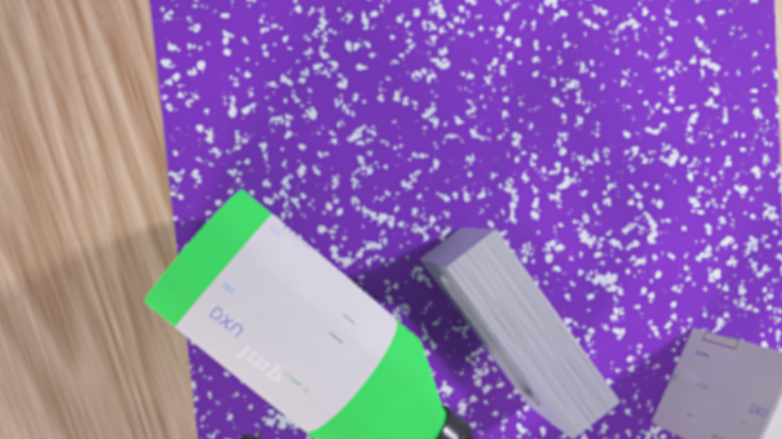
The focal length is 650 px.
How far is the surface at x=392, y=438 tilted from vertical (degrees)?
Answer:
54
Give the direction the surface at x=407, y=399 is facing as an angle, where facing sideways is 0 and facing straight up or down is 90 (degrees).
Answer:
54
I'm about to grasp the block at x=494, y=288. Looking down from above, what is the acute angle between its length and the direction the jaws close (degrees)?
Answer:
52
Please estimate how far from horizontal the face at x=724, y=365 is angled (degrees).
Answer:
90
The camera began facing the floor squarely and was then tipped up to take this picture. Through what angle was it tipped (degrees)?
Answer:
10
